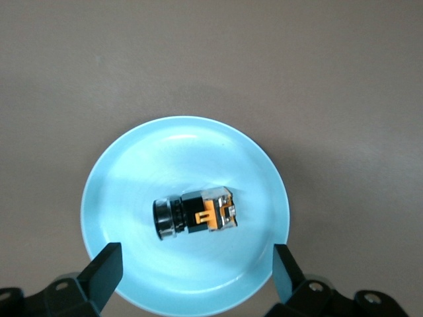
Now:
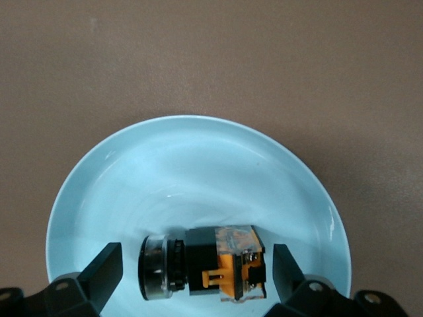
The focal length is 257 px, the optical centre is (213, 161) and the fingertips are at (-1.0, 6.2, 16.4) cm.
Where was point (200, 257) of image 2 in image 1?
[192, 206]
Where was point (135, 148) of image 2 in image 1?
[138, 143]
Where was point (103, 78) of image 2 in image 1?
[108, 97]
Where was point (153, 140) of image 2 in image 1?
[149, 136]
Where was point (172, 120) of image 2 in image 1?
[161, 121]
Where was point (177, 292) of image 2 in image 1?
[180, 233]
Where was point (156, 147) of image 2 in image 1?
[152, 141]
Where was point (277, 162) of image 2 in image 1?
[236, 142]
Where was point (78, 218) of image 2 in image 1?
[101, 195]
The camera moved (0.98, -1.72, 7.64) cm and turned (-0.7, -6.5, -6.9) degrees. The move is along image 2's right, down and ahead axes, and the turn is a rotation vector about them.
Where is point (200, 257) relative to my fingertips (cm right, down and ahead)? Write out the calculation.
Match in image 1: (192, 206)
Lens distortion: small
With the camera's turn undone = (192, 206) rotated by (0.7, 6.5, 6.9) degrees = (216, 202)
Shift in y = 202 − 257 = -55 px
Pixels from centre = 202 − 161 = 41 px
Depth = (focal length × move down − pixels from centre × move ahead) / shift = (257 × (-1.72) − 41 × 7.64) / (-55) = (-442.04 − 313.24) / (-55) = -755.28 / (-55) = 13.7 cm
Right of the camera = (x − centre x) × depth / focal length = (200 − 213) × 13.7 / 257 = -0.7 cm
Down from the camera = (y − centre y) × depth / focal length = (257 − 161) × 13.7 / 257 = 5.1 cm
Offset = (right, down, depth) − fingertips = (-0.7, 5.1, 13.7) − (-1.0, 6.2, 16.4) = (0.3, -1.1, -2.7) cm
If I closed now, would that point be between the fingertips? maybe
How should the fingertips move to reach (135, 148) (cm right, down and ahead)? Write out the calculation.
Match in image 1: (138, 143)
Lens distortion: small
With the camera's turn undone = (138, 143) rotated by (0.7, 6.5, 6.9) degrees = (171, 133)
Shift in x = 171 − 135 = 36 px
Pixels from centre = 171 − 213 = -42 px
Depth = (focal length × move right − pixels from centre × move ahead) / shift = (257 × 0.98 − (-42) × 7.64) / 36 = (251.86 − (-320.88)) / 36 = 572.74 / 36 = 15.9 cm
Right of the camera = (x − centre x) × depth / focal length = (135 − 213) × 15.9 / 257 = -4.8 cm
Down from the camera = (y − centre y) × depth / focal length = (148 − 161) × 15.9 / 257 = -0.8 cm
Offset = (right, down, depth) − fingertips = (-4.8, -0.8, 15.9) − (-1.0, 6.2, 16.4) = (-3.8, -7.0, -0.5) cm
If I closed now, would that point be between the fingertips? no
